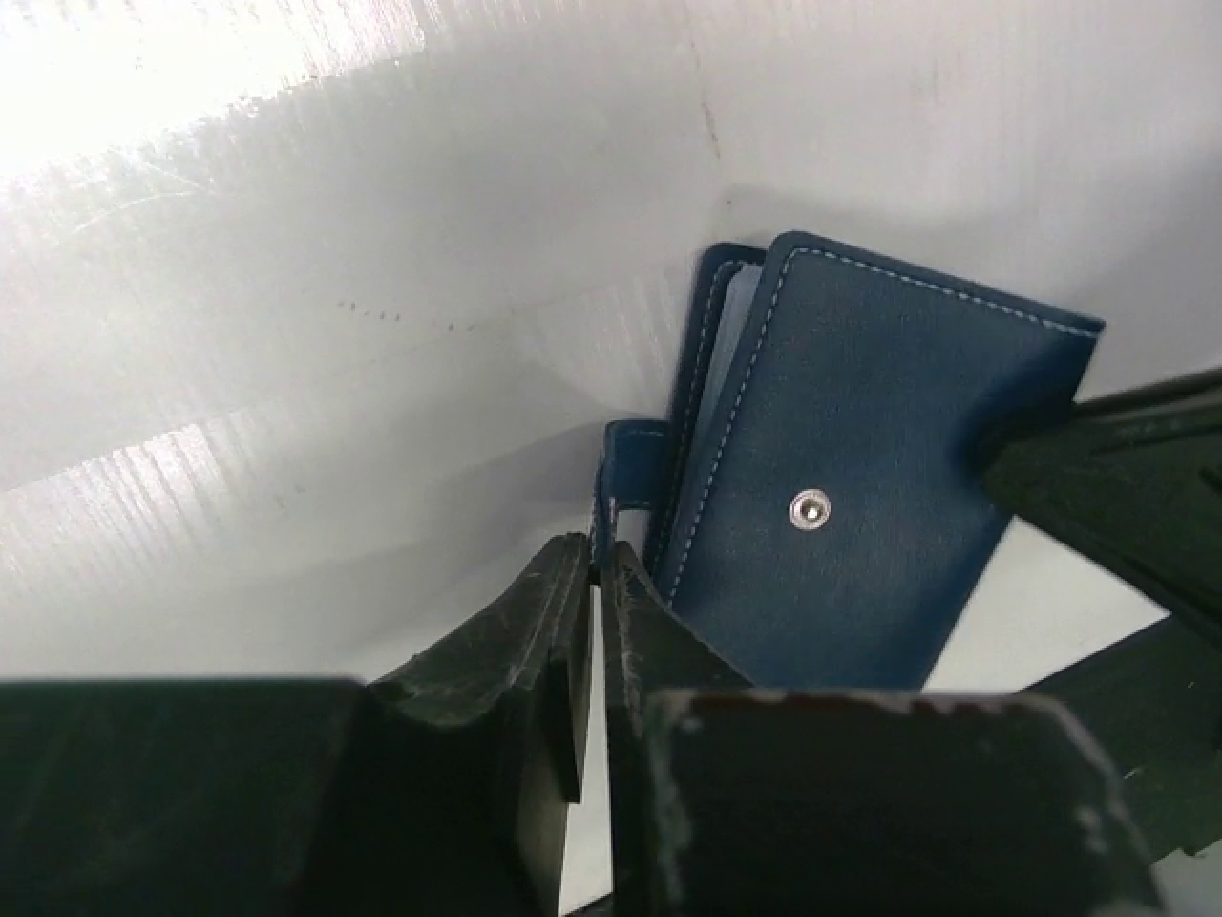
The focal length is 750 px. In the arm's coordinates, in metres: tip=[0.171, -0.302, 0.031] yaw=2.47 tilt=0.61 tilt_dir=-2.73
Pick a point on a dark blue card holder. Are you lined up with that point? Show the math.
Dark blue card holder: pixel (825, 526)
Going straight down, the gripper lands at: (562, 510)
Error right in the image ≈ 0.049 m
Error up in the image ≈ 0.002 m
Image right, in the arm's axes = (cos(yaw), sin(yaw)) = (cos(2.47), sin(2.47)) = (-0.783, 0.622)
Image up, in the arm's axes = (-sin(yaw), cos(yaw)) = (-0.622, -0.783)
Move = error right × image right + error up × image up = 0.049 × (-0.783, 0.622) + 0.002 × (-0.622, -0.783) = (-0.040, 0.029) m
New position = tip + move = (0.171, -0.302) + (-0.040, 0.029) = (0.131, -0.273) m
Distance to move = √((-0.040)² + 0.029²) = 0.049 m
Lined up (within 0.02 m)? 0.049 ≥ 0.02, so no
